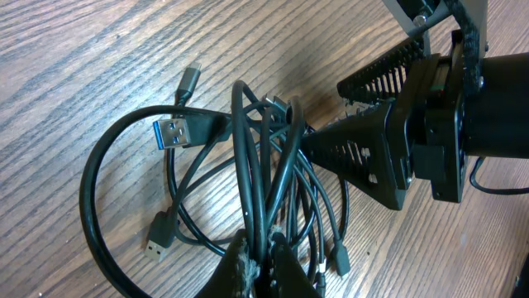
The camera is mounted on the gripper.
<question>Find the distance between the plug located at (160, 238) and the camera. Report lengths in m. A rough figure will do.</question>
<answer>It's roughly 0.17 meters from the lens.</answer>
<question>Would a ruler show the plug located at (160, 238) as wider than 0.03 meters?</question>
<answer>No</answer>
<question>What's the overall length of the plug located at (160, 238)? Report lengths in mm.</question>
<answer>It measures roughly 34 millimeters.</answer>
